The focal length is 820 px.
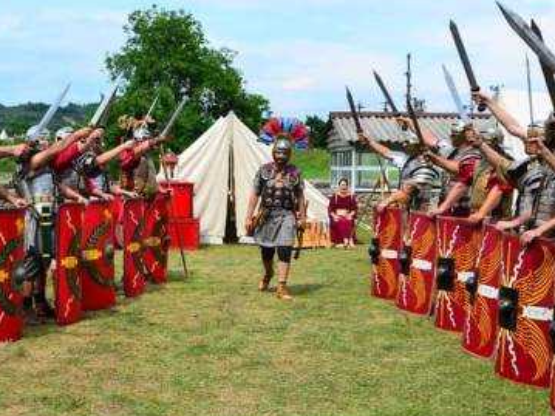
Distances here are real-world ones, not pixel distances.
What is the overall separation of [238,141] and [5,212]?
1108 cm

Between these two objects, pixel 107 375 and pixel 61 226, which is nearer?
pixel 107 375

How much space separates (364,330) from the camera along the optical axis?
328 inches

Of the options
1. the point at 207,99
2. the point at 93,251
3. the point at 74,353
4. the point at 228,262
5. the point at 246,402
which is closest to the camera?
the point at 246,402

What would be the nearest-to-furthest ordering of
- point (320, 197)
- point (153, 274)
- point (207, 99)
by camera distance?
point (153, 274) < point (320, 197) < point (207, 99)

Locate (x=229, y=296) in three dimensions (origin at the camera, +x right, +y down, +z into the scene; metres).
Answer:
(-0.61, 1.12, 10.42)

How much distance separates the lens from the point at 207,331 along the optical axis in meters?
8.13

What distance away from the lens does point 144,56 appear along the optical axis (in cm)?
3536

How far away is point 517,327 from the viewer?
6.27m

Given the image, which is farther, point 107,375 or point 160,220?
point 160,220

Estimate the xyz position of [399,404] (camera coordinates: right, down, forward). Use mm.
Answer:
(838, 1351, 5705)

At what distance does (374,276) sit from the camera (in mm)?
10565

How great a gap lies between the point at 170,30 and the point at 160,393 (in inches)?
1228

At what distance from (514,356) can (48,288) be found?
6.30 metres

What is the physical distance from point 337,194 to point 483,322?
10.8 meters

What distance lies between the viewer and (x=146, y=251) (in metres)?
11.2

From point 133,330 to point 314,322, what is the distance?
6.27ft

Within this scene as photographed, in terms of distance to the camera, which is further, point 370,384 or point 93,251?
point 93,251

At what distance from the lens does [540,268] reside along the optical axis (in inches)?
232

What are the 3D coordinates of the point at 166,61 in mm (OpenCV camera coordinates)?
(-4789, -6305, 35176)

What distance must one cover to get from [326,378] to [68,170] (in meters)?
4.13

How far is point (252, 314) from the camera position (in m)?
9.11

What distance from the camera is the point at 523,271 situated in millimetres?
6050
